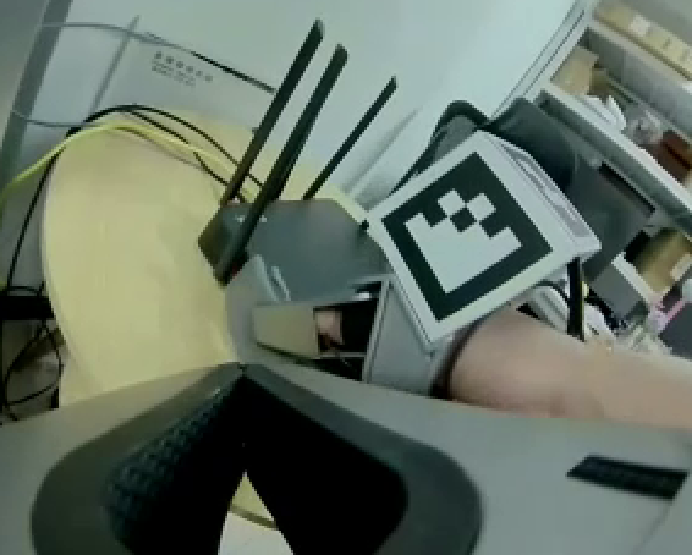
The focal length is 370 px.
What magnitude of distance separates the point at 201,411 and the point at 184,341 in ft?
0.626

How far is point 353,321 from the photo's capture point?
19.4 cm

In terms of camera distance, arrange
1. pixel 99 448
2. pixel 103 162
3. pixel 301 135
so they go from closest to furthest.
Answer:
pixel 99 448, pixel 301 135, pixel 103 162

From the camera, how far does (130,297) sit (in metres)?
0.244

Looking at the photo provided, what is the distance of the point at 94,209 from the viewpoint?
26.2 cm

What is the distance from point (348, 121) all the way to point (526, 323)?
0.802 metres

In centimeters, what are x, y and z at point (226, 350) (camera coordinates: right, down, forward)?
(-9.0, 6.0, 28.2)

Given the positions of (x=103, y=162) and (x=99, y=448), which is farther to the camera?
(x=103, y=162)

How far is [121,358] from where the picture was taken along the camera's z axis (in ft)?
0.702

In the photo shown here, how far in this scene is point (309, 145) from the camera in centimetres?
84.2

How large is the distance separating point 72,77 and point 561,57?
2261 millimetres

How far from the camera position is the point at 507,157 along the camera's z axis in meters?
0.150

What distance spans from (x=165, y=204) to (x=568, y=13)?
2317 mm

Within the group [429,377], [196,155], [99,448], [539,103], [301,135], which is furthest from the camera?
[539,103]

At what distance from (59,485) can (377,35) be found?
850 mm

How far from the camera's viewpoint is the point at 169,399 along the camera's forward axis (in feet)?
0.286

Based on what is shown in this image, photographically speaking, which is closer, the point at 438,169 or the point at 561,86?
the point at 438,169

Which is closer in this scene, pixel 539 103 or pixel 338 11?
pixel 338 11

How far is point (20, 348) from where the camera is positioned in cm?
69.2

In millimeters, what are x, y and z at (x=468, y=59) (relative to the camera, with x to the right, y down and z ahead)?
(398, -622, 994)

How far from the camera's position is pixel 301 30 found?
0.566 m

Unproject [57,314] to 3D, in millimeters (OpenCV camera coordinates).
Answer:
(-182, 34, 198)

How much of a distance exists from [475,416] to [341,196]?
640 mm
